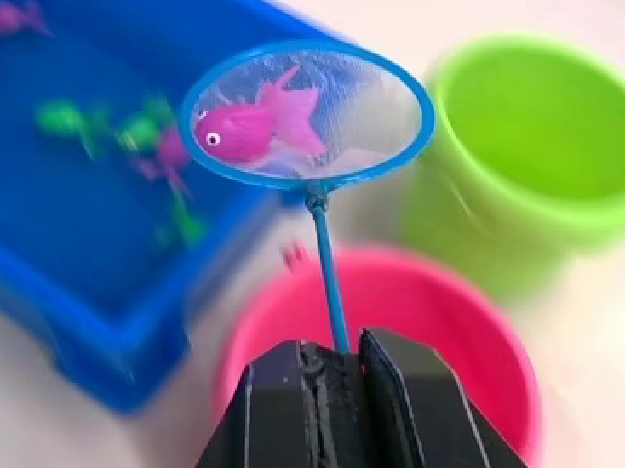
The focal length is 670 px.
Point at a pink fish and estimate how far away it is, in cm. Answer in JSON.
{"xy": [240, 135], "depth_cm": 19.9}
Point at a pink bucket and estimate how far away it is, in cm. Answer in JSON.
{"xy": [395, 291], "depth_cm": 26.9}
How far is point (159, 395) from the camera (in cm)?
28.9
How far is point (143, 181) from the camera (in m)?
0.33
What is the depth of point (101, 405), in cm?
28.3
